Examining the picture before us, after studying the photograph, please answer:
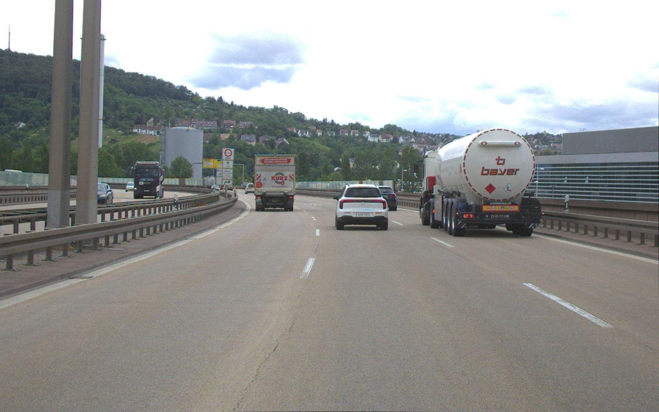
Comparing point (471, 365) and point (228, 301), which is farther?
point (228, 301)

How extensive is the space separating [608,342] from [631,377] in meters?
2.15

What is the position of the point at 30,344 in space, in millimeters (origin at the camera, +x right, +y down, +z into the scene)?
(-2861, 1360, 11319)

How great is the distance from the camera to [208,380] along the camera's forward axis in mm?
9297

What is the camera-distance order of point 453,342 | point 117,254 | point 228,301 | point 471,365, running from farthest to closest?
point 117,254, point 228,301, point 453,342, point 471,365

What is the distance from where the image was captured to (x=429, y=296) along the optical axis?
16.4m

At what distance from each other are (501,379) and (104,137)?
61.4 feet

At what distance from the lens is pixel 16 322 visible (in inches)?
517

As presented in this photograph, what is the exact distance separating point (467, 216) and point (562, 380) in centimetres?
2798

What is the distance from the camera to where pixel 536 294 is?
666 inches

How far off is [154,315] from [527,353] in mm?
5001

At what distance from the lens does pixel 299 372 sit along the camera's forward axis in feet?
31.8

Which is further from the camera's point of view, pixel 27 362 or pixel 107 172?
pixel 107 172

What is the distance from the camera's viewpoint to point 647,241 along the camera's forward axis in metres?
31.9

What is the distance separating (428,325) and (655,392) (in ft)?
14.1

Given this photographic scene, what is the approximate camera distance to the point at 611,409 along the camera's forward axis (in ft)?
26.9

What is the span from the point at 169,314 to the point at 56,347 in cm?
306

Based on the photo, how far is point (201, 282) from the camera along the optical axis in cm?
1892

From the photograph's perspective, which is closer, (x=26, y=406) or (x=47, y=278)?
(x=26, y=406)

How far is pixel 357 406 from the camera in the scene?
815 cm

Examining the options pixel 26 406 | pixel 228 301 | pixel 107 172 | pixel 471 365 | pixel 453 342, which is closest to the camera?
pixel 26 406

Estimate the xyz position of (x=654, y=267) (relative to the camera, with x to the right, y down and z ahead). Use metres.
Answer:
(6.30, 1.26, 22.65)

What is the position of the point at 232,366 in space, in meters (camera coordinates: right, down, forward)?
(-0.81, 1.39, 9.99)
